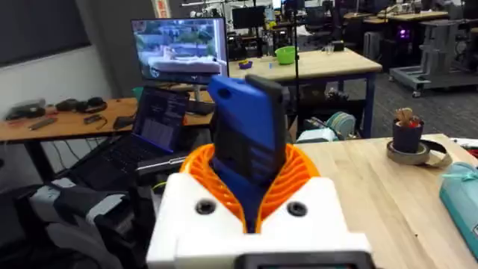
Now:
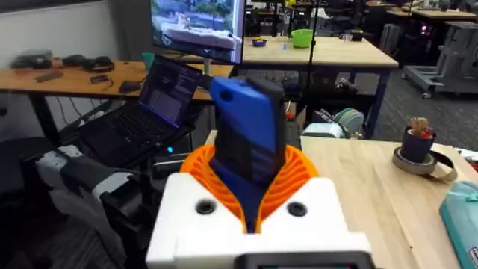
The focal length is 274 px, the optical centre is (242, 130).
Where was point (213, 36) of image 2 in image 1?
[199, 62]
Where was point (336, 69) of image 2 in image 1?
[324, 80]
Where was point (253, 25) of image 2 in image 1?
[237, 49]
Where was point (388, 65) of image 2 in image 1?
[371, 69]
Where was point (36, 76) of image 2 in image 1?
[31, 124]
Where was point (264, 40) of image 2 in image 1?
[250, 62]
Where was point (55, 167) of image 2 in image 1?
[49, 200]
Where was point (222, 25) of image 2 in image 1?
[206, 51]
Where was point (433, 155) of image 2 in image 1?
[425, 143]
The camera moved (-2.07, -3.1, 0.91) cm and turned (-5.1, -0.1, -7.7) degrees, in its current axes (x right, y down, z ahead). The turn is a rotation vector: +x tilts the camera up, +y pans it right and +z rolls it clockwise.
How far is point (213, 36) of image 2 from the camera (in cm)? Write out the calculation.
In image 1: (199, 62)
Lens distortion: small
Without the rotation = (199, 62) rotated by (5.1, 0.1, 7.7) degrees = (210, 30)
Disparity in y = 30 - 36 = -6 px, too small to triangulate
Estimated depth: about 145.1 cm
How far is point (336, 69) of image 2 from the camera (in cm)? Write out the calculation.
In image 1: (324, 80)
Lens distortion: small
Without the rotation = (324, 80) rotated by (5.1, 0.1, 7.7) degrees = (334, 66)
Disparity in y = 66 - 69 = -3 px, too small to triangulate
Estimated depth: about 209.9 cm
